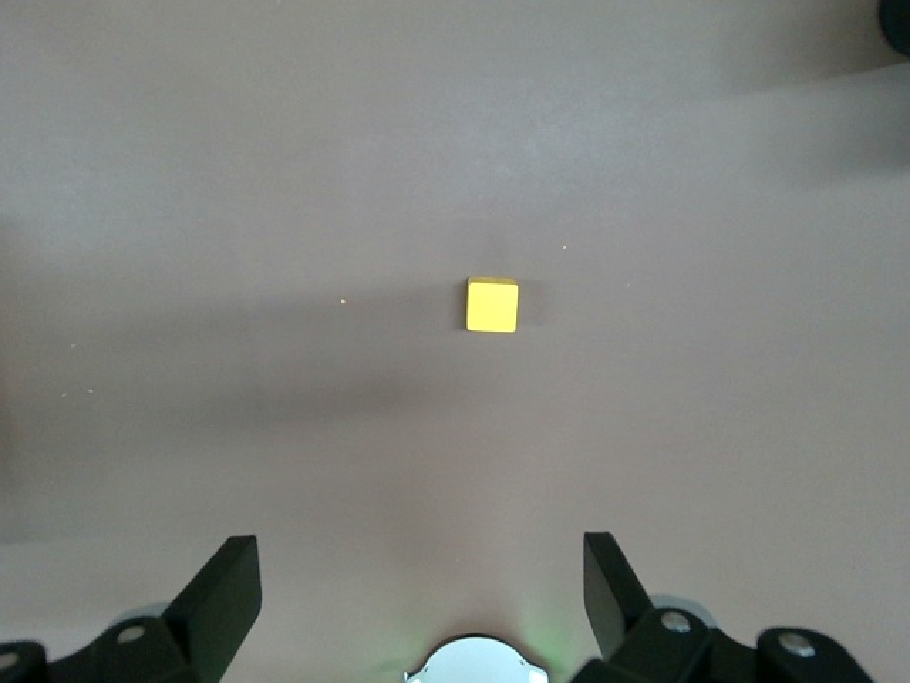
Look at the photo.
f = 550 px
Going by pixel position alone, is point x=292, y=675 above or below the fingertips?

Point x=292, y=675 appears below the fingertips in the image.

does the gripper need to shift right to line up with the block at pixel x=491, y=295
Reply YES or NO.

YES

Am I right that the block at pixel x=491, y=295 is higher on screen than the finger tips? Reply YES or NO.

YES.

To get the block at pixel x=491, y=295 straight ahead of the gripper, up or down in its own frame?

Go up.

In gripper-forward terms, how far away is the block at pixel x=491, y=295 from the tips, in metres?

0.400 m from the fingertips.

